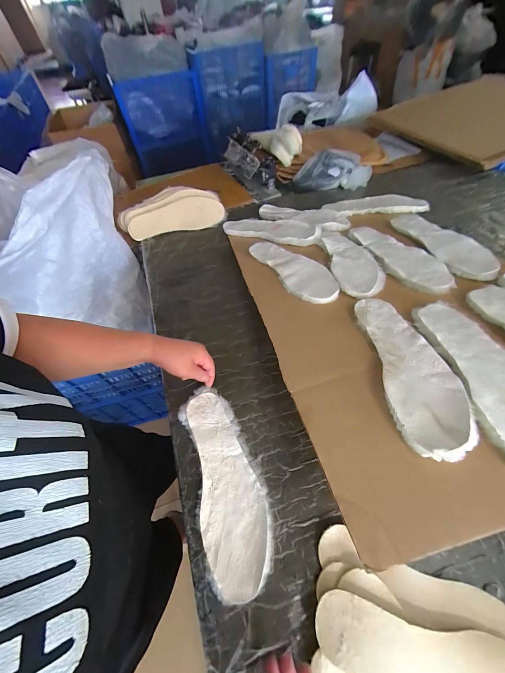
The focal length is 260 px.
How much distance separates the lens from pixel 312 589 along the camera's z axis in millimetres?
339

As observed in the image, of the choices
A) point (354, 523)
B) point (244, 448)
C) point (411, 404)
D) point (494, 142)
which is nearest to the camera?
point (354, 523)

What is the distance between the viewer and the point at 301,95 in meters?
1.320

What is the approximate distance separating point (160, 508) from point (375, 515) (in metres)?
1.059

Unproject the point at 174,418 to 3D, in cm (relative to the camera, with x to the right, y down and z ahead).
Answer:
(-14.4, 15.0, 47.0)

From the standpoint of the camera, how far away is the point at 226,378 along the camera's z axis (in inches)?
20.35

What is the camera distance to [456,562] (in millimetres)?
348

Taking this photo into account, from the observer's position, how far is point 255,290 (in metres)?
0.597

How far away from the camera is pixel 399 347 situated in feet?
1.321

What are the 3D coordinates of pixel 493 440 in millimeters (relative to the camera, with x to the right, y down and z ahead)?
(283, 122, 301)

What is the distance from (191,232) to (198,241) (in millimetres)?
55

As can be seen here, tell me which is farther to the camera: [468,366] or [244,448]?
[244,448]

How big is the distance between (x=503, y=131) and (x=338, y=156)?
0.998 m

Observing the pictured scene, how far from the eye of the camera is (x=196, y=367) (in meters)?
0.446

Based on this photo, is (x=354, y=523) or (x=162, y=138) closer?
(x=354, y=523)

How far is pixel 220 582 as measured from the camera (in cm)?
32.9

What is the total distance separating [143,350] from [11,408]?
0.675ft

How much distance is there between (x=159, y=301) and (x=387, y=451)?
562 mm

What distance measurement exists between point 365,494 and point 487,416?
0.178m

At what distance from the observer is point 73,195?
62.7cm

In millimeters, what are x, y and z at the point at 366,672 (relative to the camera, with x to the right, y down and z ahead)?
(122, 360, 274)

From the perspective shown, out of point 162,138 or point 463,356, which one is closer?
point 463,356

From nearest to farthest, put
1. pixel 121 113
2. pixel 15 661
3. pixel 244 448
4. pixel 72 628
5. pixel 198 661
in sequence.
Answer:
pixel 15 661, pixel 72 628, pixel 244 448, pixel 198 661, pixel 121 113
